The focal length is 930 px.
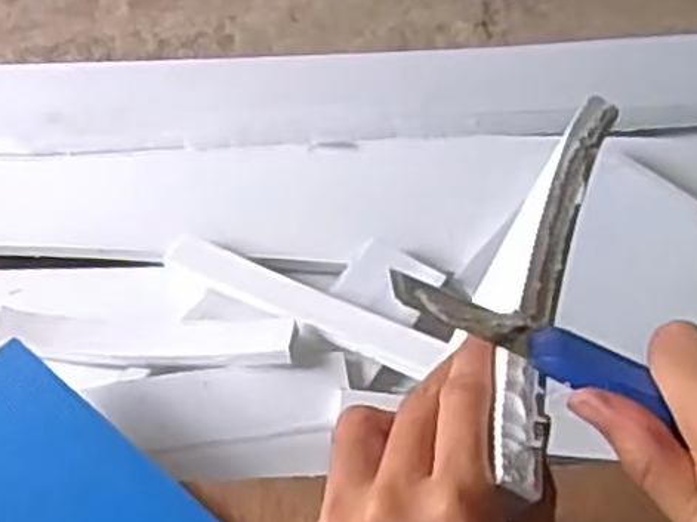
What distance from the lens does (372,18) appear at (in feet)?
3.830

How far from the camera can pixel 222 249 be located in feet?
2.853

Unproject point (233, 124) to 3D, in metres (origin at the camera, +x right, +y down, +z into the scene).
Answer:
(-0.126, -0.148, 0.999)

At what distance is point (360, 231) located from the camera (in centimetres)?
89.1

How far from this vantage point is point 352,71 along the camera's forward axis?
3.553 feet

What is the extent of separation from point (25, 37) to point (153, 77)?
0.218 m

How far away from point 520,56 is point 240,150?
1.159 feet

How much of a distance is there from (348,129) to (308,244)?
0.179 metres

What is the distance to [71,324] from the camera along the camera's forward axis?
84.2 cm

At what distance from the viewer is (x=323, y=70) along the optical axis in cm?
108.3

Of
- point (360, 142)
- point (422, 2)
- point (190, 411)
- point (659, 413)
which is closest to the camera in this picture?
point (659, 413)

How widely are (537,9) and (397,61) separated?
0.747 feet

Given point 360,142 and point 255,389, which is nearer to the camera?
point 255,389

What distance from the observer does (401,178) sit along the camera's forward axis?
3.089 ft

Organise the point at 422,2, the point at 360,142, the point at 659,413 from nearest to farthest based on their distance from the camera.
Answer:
the point at 659,413, the point at 360,142, the point at 422,2

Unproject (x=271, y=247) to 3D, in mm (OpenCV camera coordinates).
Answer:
(-73, -13, 876)

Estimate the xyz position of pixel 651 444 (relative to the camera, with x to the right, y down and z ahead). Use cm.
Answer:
(8.3, 5.0, 28.2)

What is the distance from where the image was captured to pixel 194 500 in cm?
65.9

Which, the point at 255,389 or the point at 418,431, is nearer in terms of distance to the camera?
the point at 418,431

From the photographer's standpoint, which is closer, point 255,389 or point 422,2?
point 255,389

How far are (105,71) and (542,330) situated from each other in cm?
87.4

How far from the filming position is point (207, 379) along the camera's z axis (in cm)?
78.5

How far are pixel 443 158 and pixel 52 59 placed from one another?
516mm
